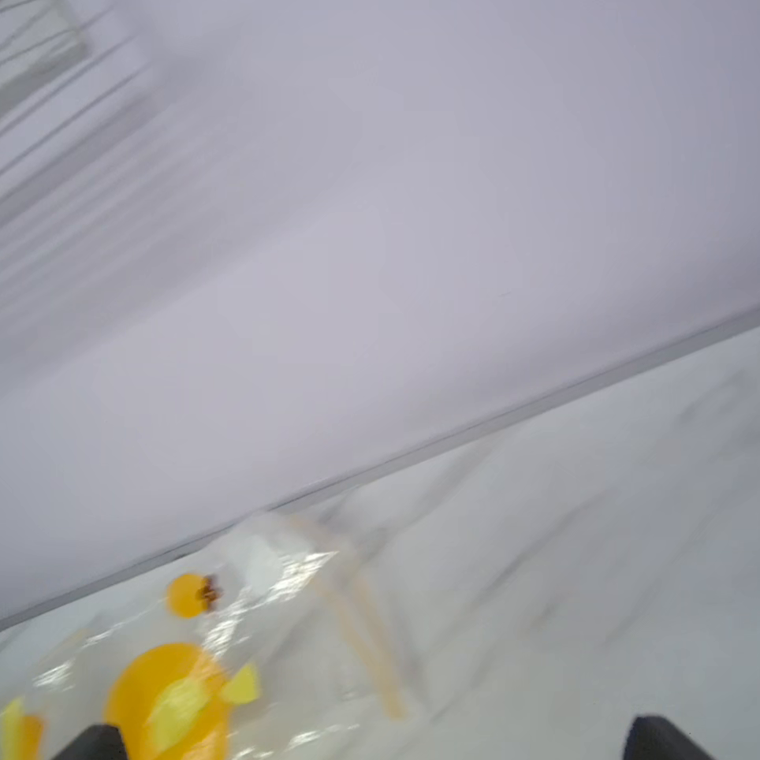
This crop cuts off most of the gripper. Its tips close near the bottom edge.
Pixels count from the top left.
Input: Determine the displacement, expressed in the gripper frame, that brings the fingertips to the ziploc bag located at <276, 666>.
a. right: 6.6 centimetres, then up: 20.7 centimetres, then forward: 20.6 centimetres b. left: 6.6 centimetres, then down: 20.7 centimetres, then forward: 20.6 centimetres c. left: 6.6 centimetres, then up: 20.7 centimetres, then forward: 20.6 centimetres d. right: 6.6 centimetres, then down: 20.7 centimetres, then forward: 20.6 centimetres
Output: b
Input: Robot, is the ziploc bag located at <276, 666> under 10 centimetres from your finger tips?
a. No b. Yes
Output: a
